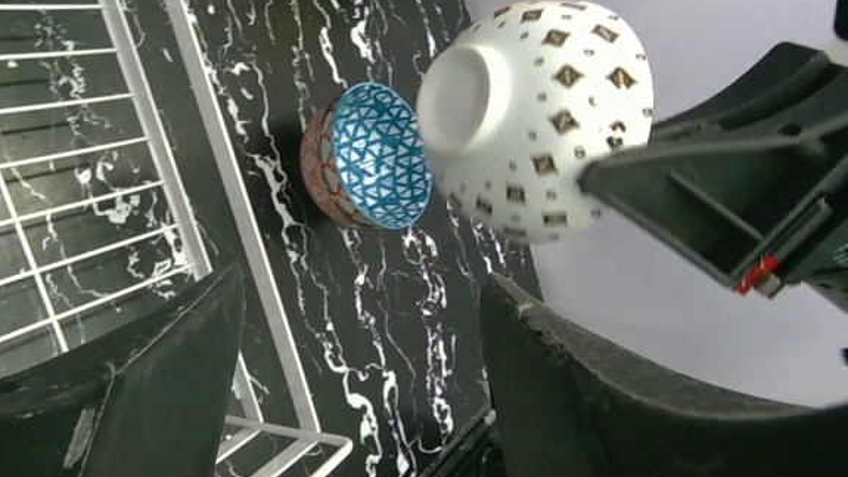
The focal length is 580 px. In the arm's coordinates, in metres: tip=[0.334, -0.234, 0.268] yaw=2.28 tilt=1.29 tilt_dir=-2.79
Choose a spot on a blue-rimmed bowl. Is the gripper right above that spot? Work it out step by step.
Blue-rimmed bowl: pixel (378, 177)
Going straight down, the gripper lands at: (9, 317)
Offset right in the image ≈ 0.259 m
Offset up in the image ≈ 0.131 m
Image right, in the arm's axes = (cos(yaw), sin(yaw)) = (cos(2.28), sin(2.28)) = (-0.651, 0.759)
Image up, in the arm's axes = (-sin(yaw), cos(yaw)) = (-0.759, -0.651)
Move = offset right · image right + offset up · image up = 0.259 · (-0.651, 0.759) + 0.131 · (-0.759, -0.651) = (-0.268, 0.111) m
Goal = tip + move = (0.334, -0.234) + (-0.268, 0.111) = (0.066, -0.123) m
Distance to move = √((-0.268)² + 0.111²) = 0.290 m
Lined up (within 0.02 m)? 0.290 ≥ 0.02, so no
